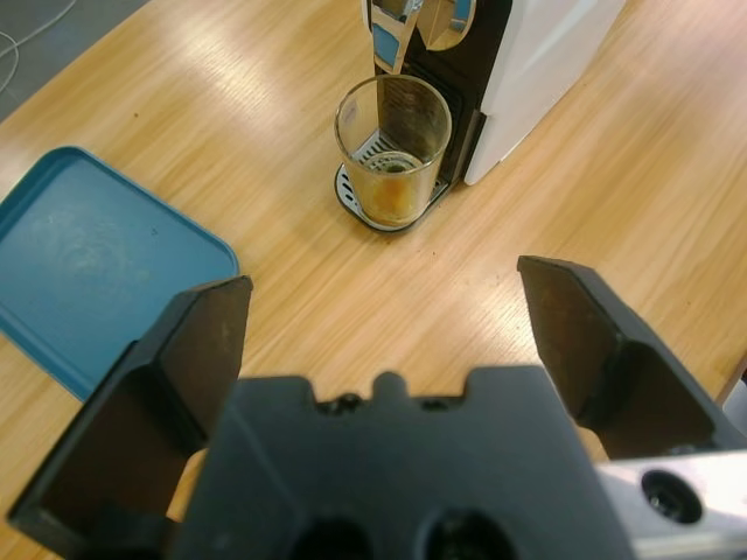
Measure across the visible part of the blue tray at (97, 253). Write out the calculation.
Physical size ≈ 17.3 cm
Opposite edges: (21, 348), (154, 198)
Apparent size = √((154 − 21)² + (348 − 198)²) = 200 px
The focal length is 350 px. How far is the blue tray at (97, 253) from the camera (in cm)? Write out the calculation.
Depth = focal length × physical size / apparent size = 350 × 17.3 / 200 = 30.3 cm
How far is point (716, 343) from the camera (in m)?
0.291
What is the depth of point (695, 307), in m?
0.298
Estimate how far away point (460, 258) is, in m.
0.311
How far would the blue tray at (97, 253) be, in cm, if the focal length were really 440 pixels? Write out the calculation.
Depth = focal length × physical size / apparent size = 440 × 17.3 / 200 = 38.1 cm
